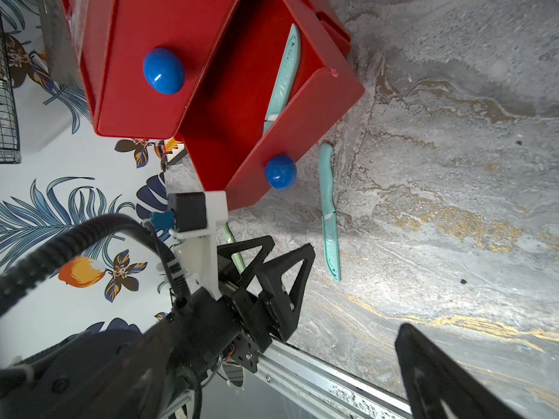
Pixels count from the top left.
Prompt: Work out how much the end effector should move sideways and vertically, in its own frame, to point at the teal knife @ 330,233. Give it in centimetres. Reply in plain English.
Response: The in-plane displacement from the gripper axis to the teal knife @ 330,233 amounts to 6.0 centimetres to the right and 8.4 centimetres down.

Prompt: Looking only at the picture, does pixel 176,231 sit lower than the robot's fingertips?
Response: No.

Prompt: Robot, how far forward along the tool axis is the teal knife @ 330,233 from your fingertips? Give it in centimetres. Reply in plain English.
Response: The along-axis distance from the fingertips to the teal knife @ 330,233 works out to 20.4 centimetres.

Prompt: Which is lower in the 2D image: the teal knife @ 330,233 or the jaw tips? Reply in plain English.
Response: The jaw tips are lower in the 2D image.

